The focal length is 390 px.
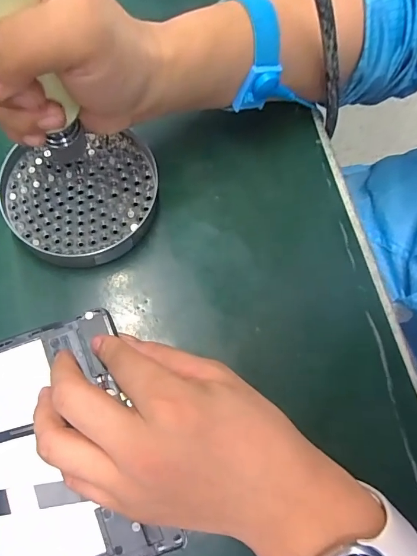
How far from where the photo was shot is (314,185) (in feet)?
1.080

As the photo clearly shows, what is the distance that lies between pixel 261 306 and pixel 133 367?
4.85 inches

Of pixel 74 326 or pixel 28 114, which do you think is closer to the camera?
pixel 28 114

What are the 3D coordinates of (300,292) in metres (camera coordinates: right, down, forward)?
(0.061, 0.014, 0.294)

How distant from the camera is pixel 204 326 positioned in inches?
10.74

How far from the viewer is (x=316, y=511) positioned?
176 mm

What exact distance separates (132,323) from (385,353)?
0.565 feet

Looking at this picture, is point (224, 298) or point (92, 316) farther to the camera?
point (224, 298)

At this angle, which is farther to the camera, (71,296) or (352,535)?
(71,296)

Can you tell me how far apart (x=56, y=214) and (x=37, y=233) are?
0.020 metres

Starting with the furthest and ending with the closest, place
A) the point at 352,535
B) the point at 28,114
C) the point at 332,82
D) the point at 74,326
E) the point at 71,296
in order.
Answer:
the point at 332,82 > the point at 71,296 > the point at 74,326 > the point at 28,114 > the point at 352,535

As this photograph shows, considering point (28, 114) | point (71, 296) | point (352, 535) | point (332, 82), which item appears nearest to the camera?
point (352, 535)

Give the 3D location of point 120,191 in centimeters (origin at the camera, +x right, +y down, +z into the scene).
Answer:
(-6.8, -6.2, 29.5)

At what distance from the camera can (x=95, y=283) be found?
0.903ft

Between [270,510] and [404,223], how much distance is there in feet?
1.112

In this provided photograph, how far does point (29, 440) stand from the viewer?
8.14 inches

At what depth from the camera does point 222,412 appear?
16.8 cm

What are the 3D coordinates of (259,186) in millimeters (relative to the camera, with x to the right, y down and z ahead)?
(34, -66, 321)

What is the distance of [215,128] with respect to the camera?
0.336 metres

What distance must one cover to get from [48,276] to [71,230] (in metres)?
0.037

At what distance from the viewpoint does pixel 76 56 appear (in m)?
0.185

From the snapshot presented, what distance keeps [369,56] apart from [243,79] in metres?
0.091

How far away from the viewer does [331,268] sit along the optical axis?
30.3cm
